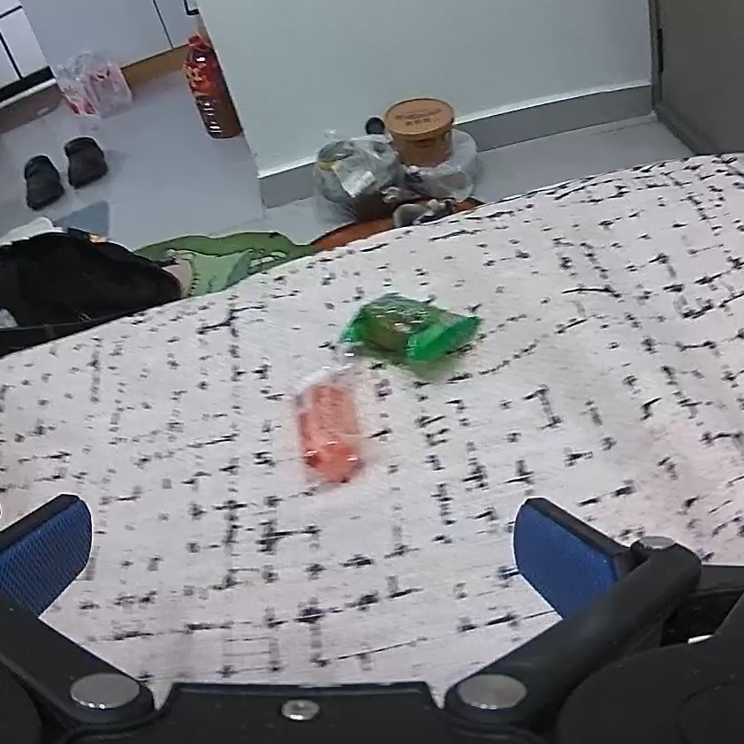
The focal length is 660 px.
Question: If the speckled cloth at column 678, row 364 is the target, which direction of camera turn would correct the aim, left or right?
Answer: Right.

Question: Which way should the speckled cloth at column 678, row 364 slide to reach the nearer side edge of the photo, right or left?
Answer: Right.

